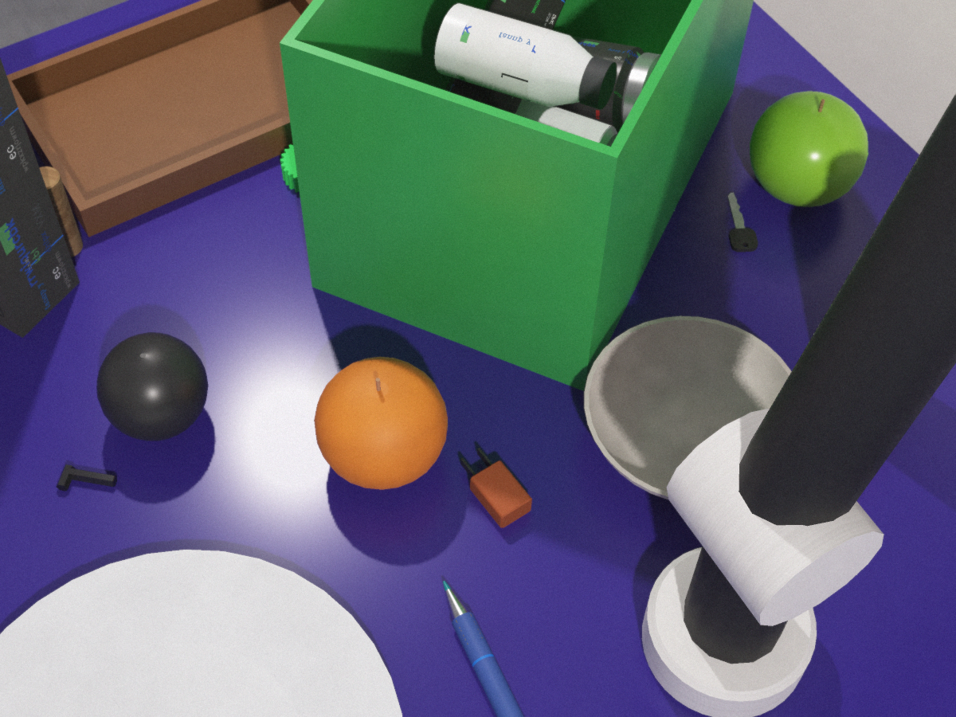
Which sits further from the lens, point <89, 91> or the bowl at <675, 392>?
point <89, 91>
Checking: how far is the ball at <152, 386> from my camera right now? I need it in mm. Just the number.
832
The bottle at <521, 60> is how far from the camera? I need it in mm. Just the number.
857
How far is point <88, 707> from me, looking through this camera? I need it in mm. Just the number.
778
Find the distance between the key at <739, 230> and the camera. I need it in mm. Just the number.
984
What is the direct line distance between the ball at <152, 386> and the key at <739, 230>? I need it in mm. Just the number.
420
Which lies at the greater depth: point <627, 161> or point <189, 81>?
point <189, 81>
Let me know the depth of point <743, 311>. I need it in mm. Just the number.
947
